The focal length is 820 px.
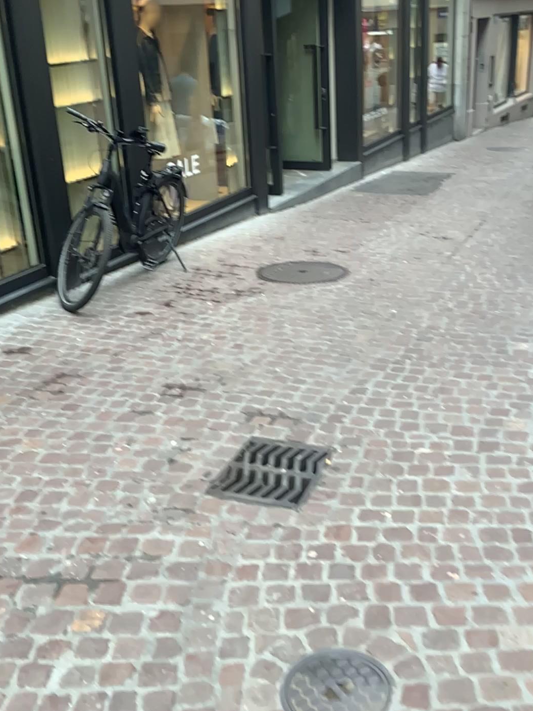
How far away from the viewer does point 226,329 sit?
484cm

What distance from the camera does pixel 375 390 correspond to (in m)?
3.96

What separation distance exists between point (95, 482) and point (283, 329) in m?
1.88

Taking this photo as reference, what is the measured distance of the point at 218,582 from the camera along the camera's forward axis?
2603mm

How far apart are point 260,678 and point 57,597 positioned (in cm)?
73

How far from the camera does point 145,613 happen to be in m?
2.48

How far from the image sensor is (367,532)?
111 inches

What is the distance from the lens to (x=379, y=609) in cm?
243

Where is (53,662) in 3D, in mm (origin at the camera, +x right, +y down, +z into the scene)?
(-582, 840, 2299)

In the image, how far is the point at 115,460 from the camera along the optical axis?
3397mm

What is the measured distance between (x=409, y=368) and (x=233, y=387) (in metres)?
0.91

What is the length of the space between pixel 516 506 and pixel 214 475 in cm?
115

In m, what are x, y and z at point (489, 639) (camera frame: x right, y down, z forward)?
(0.61, 0.78, 2.27)

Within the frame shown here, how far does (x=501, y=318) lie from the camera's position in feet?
15.9

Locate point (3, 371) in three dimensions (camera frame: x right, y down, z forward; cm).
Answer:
(-139, 8, 434)

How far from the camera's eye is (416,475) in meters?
3.17
